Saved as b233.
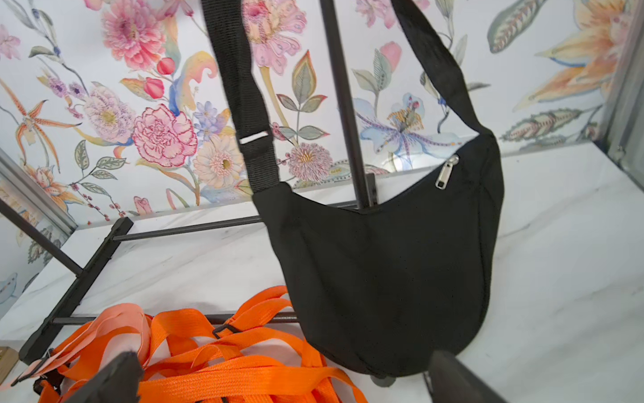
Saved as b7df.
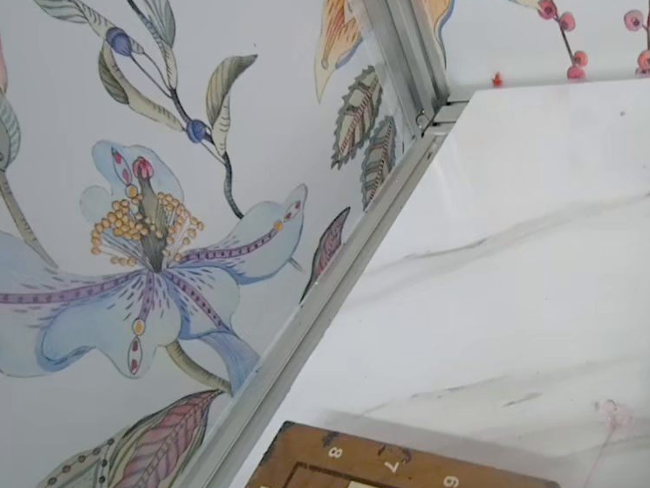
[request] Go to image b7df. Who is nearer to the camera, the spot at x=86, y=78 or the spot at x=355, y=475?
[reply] The spot at x=355, y=475.
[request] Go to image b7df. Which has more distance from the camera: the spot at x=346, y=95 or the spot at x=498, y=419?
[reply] The spot at x=346, y=95.
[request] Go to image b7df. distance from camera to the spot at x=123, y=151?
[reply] Approx. 34.9cm.
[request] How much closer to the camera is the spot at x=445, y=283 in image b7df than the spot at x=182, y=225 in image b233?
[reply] 30.1cm.
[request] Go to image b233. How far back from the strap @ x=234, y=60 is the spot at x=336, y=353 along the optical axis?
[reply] Approx. 6.9cm.
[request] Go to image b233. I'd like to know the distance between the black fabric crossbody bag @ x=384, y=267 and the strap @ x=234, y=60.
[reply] Approx. 24.8cm.
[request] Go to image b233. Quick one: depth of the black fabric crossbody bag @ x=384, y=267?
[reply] Approx. 34.2cm.
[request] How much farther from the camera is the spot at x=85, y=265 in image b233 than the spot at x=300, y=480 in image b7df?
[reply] 33.8cm.
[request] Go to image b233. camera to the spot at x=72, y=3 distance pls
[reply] Approx. 43.7cm.
